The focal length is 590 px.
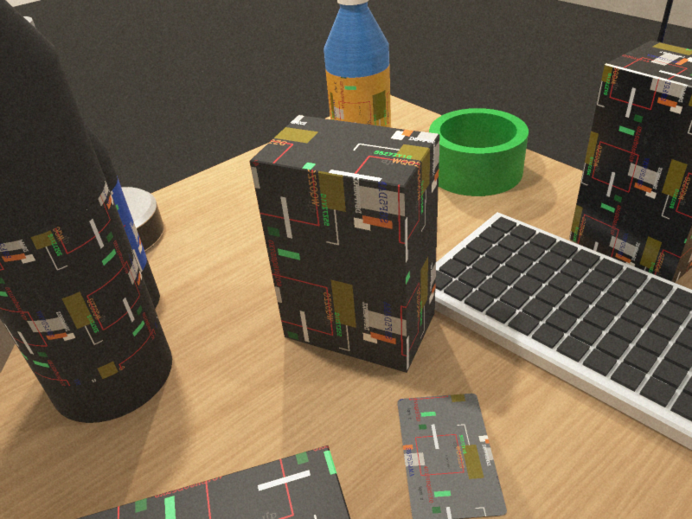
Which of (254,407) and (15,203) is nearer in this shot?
(15,203)

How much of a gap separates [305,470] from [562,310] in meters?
0.243

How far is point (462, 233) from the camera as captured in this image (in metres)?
0.544

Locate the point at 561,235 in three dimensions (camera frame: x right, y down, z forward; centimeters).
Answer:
(19.3, -2.1, 53.0)

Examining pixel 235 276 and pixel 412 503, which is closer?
pixel 412 503

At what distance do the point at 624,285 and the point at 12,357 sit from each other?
1.558ft

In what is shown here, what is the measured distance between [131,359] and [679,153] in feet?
1.313

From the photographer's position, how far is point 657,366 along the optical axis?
15.29 inches

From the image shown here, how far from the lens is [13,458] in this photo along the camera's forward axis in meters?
0.390

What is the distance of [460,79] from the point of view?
2.525 m

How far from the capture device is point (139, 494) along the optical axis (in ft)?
1.191

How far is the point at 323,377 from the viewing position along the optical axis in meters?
0.424

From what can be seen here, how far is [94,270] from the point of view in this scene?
0.346 m

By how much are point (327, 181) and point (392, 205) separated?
41 millimetres

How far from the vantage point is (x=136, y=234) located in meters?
0.461

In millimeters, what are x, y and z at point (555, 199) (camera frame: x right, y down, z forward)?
(203, -58, 575)

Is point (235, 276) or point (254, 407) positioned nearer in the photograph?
point (254, 407)
